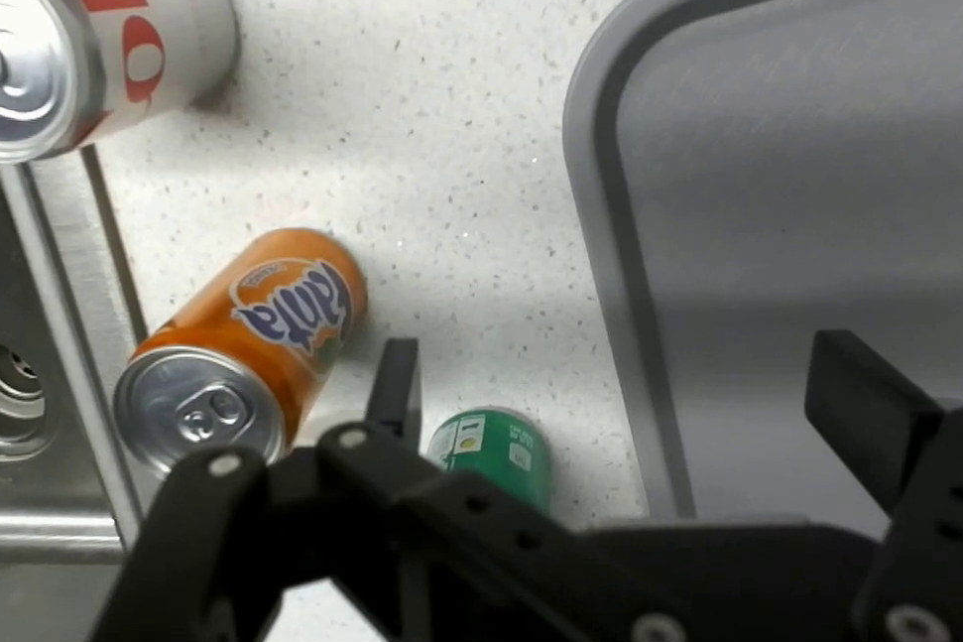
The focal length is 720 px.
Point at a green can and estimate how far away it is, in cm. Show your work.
Pixel: (487, 442)
Endpoints: (442, 423), (550, 471)
Apparent size = √((550 - 442)² + (471 - 423)²) = 118 px
Actual size ≈ 5.2 cm
Depth = focal length × actual size / apparent size = 720 × 5.2 / 118 = 31.7 cm
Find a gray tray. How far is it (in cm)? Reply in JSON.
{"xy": [835, 107], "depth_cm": 26.5}
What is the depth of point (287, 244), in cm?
28.9
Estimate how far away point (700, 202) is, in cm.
28.3
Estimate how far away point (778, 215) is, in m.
0.28
